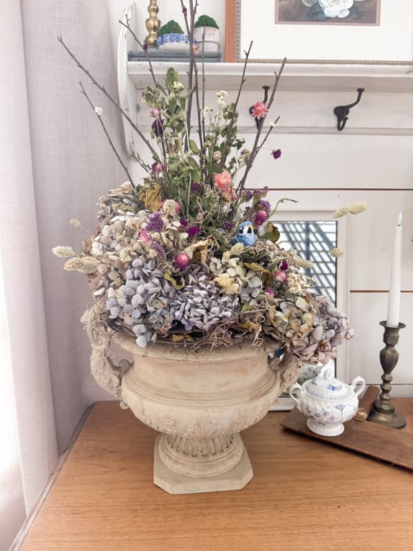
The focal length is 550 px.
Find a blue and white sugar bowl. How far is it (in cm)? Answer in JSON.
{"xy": [327, 401], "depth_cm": 101.8}
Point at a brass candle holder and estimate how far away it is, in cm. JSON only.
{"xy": [387, 366], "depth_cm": 110.2}
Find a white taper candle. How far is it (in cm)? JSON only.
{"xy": [395, 279], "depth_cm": 107.1}
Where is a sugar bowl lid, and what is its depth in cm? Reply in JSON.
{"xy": [327, 386], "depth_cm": 103.5}
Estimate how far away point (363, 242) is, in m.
1.200
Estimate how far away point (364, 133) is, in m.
1.169
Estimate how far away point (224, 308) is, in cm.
78.7
